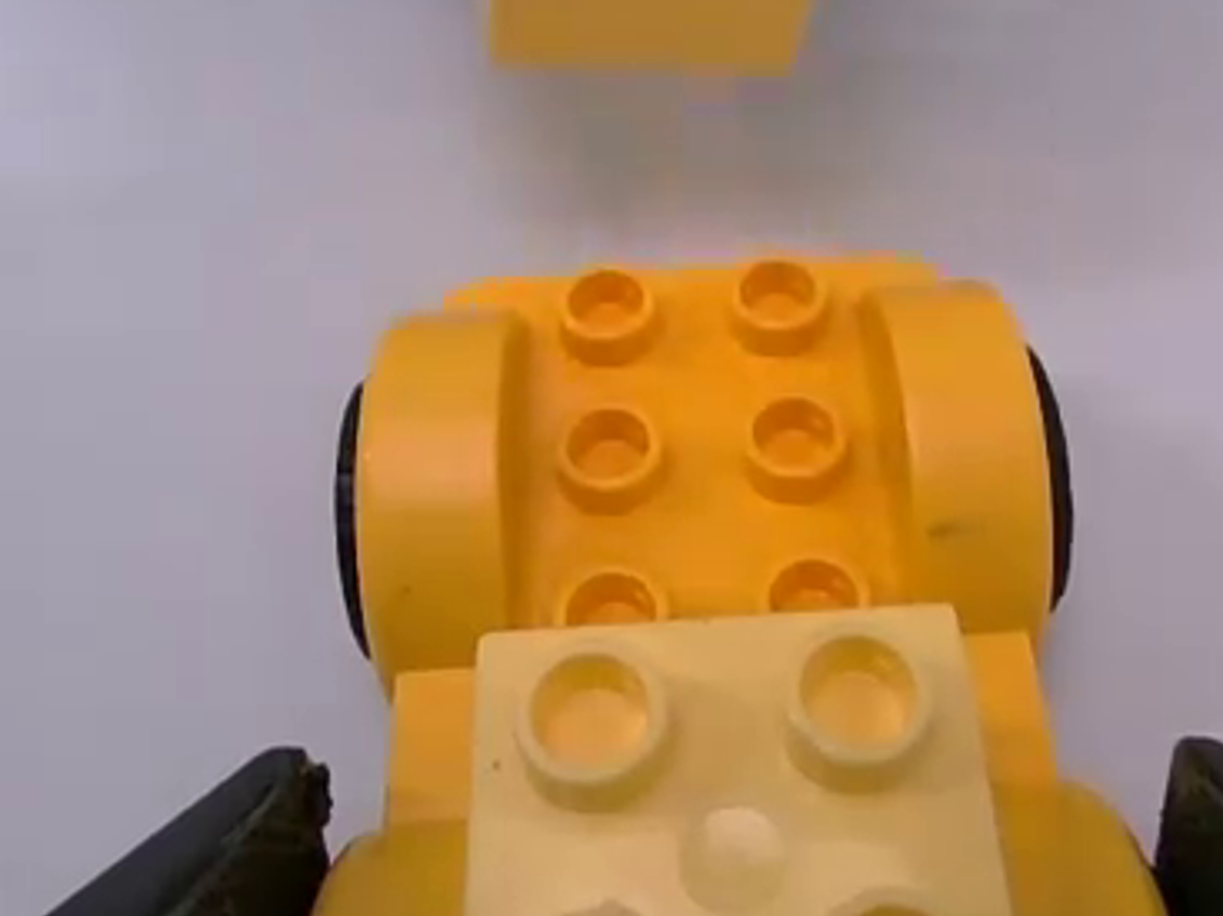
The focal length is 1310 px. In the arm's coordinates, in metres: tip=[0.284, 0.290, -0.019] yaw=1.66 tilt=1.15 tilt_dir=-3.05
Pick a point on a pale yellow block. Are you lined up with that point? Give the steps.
Pale yellow block: at (731, 867)
Where the gripper would land, going straight down: (749, 823)
Offset right in the picture ≈ -0.001 m
Offset up in the picture ≈ -0.009 m
Picture right, in the arm's axes = (cos(yaw), sin(yaw)) = (cos(1.66), sin(1.66)) = (-0.089, 0.996)
Picture up, in the arm's axes = (-sin(yaw), cos(yaw)) = (-0.996, -0.089)
Move = offset right × picture right + offset up × picture up = -0.001 × (-0.089, 0.996) + (-0.009) × (-0.996, -0.089) = (0.009, 0.000) m
Target = tip + move = (0.284, 0.290) + (0.009, 0.000) = (0.293, 0.290) m
Length of the move = √(0.009² + 0.000²) = 0.009 m
Lined up (within 0.02 m)? 0.009 < 0.02, so yes
